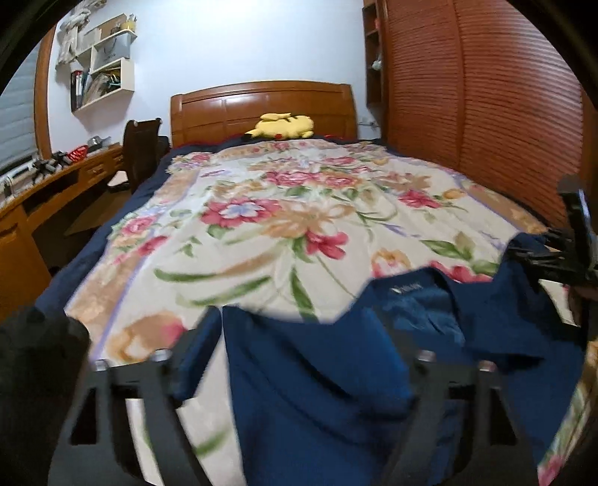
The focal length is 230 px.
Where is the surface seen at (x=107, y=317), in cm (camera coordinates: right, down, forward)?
(-28.3, 10.1, 25.6)

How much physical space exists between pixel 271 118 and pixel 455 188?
3.886 ft

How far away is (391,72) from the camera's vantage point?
1.05 metres

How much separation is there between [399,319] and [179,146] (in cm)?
151.3

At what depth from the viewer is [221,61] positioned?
3.863ft

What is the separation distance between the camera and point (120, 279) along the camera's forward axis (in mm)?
333

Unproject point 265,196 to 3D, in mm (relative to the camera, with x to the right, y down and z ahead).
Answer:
(-78, -157, 635)

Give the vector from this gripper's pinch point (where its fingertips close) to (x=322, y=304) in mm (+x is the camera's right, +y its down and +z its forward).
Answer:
(39, 34, 165)

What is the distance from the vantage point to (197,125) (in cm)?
133.3

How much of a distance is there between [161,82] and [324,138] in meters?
1.30

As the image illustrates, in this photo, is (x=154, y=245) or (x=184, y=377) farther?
(x=154, y=245)

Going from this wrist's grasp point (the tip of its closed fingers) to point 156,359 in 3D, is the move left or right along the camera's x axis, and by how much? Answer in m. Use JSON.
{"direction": "left", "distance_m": 0.051}

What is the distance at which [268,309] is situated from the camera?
11.33 inches

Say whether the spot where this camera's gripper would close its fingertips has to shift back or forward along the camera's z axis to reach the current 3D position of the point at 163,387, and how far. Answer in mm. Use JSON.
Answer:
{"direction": "back", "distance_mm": 75}

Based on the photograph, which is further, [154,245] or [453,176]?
[453,176]

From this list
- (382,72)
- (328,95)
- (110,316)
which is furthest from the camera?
(328,95)

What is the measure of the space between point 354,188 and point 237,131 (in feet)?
3.72

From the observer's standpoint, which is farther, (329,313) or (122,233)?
(122,233)

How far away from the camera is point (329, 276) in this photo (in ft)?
1.12

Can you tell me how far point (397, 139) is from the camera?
123.6cm

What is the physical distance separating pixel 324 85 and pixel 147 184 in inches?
55.28

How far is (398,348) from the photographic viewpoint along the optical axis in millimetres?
76

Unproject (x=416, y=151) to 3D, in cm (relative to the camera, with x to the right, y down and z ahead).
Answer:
(71.3, -57.6, 109.7)

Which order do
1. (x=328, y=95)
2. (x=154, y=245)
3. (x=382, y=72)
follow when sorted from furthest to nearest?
1. (x=328, y=95)
2. (x=382, y=72)
3. (x=154, y=245)

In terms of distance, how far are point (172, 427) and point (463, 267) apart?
448 millimetres

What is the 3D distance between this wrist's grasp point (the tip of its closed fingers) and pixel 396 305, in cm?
18.3

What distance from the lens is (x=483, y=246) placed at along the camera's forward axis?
0.37 m
